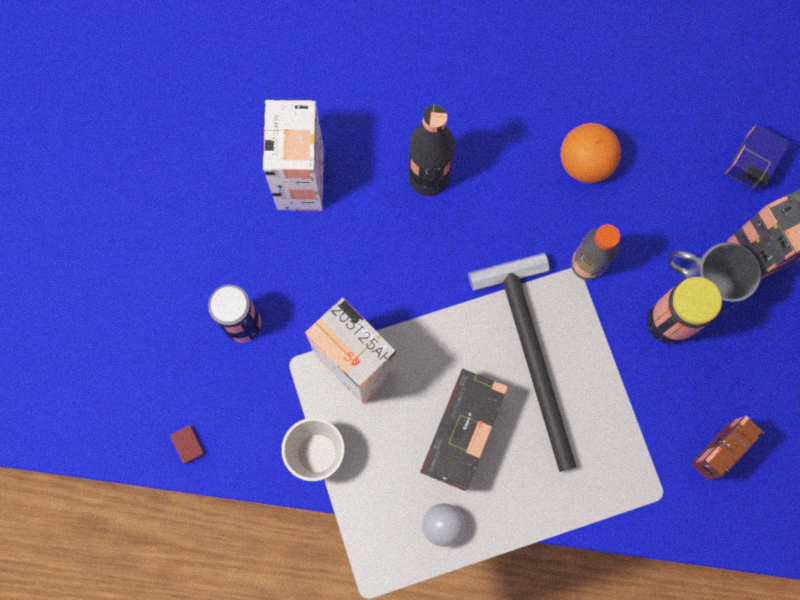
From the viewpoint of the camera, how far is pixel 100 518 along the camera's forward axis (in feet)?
6.67

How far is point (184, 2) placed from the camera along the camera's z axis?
5.290 feet

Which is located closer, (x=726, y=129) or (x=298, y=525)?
(x=726, y=129)

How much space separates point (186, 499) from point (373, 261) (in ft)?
2.52

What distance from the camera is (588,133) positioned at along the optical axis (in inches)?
58.76

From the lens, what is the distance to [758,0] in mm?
1620

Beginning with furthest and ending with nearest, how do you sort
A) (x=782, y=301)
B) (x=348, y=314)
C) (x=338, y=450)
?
(x=782, y=301), (x=338, y=450), (x=348, y=314)

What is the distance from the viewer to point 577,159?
149.3 centimetres

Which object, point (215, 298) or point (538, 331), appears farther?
point (538, 331)

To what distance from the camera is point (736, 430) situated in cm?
140.5

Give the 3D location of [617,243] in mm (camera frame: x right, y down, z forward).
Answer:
(286, -74, 1412)

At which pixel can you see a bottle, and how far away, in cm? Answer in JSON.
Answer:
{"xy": [596, 252], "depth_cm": 140.9}

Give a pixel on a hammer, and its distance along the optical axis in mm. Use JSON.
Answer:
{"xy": [530, 344], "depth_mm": 1476}

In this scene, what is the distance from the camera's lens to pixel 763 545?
1446 mm

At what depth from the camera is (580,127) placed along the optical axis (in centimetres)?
150.7

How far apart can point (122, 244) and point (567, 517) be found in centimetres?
72.9

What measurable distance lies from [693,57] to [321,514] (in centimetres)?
106.1

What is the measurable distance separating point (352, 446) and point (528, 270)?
0.34m

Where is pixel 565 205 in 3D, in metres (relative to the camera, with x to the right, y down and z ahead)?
(0.238, -0.136, 1.548)
